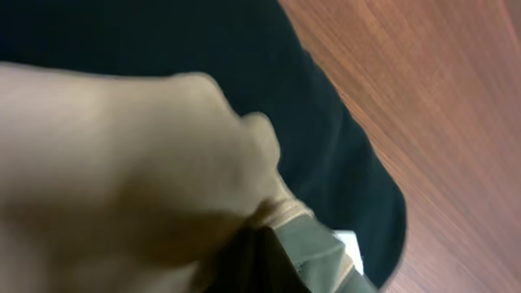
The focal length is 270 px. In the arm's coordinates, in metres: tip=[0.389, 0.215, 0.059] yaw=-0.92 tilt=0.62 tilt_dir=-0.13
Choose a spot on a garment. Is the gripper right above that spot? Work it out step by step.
Garment: pixel (229, 39)
Going straight down, the gripper lands at: (205, 198)
Gap right in the picture ≈ 0.006 m
Gap up in the picture ≈ 0.091 m
Picture right, in the arm's axes = (cos(yaw), sin(yaw)) = (cos(-0.92), sin(-0.92)) = (0.606, -0.796)
Picture up, in the arm's axes = (-sin(yaw), cos(yaw)) = (0.796, 0.606)
Move = gap right × picture right + gap up × picture up = 0.006 × (0.606, -0.796) + 0.091 × (0.796, 0.606) = (0.076, 0.050) m
Target = tip + move = (0.389, 0.215) + (0.076, 0.050) = (0.465, 0.265) m
Distance to move = √(0.076² + 0.050²) = 0.091 m
Lined up (within 0.02 m)? 0.091 ≥ 0.02, so no
